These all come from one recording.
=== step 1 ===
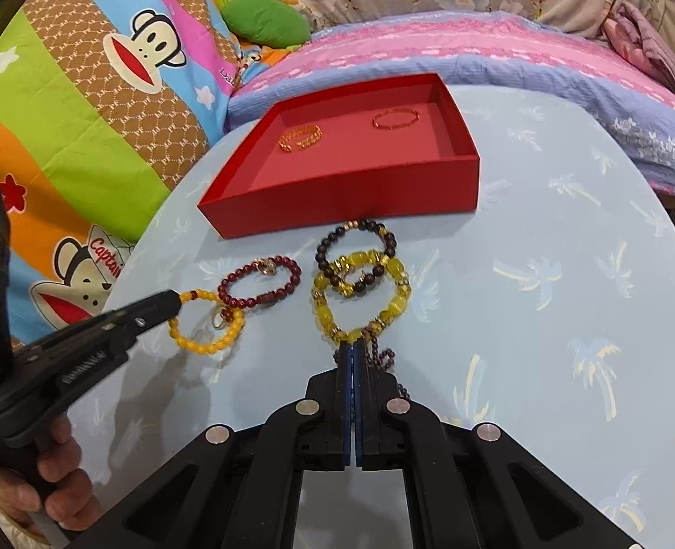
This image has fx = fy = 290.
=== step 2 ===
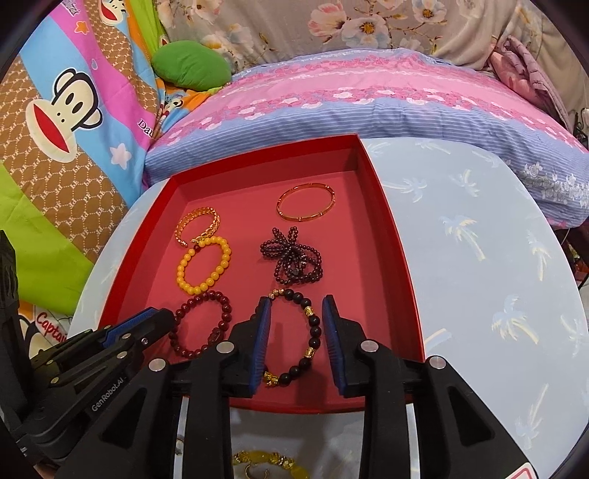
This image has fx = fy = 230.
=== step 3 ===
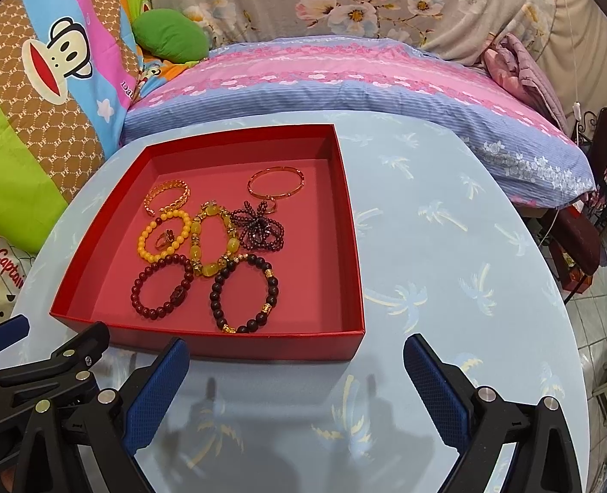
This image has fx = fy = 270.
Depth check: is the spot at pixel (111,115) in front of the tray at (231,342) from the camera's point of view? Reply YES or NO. NO
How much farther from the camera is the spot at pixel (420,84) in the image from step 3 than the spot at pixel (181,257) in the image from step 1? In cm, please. 21 cm
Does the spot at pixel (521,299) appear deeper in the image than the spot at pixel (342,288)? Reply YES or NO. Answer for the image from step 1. NO
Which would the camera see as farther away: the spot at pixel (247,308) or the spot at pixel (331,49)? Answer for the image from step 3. The spot at pixel (331,49)
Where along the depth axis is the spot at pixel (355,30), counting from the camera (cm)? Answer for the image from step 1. 78 cm
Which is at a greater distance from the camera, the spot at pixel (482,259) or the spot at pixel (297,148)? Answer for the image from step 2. The spot at pixel (297,148)
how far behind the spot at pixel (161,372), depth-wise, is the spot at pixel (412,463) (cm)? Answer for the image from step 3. 4 cm
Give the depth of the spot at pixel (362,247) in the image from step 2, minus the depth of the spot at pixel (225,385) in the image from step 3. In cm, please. 3 cm
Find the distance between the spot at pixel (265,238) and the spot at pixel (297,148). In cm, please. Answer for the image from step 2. 11 cm
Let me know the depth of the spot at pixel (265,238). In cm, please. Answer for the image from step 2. 22 cm
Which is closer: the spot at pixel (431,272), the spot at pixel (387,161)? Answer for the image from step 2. The spot at pixel (431,272)
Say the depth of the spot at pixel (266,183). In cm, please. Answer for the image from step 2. 27 cm
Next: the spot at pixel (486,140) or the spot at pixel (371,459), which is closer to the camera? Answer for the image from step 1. The spot at pixel (371,459)
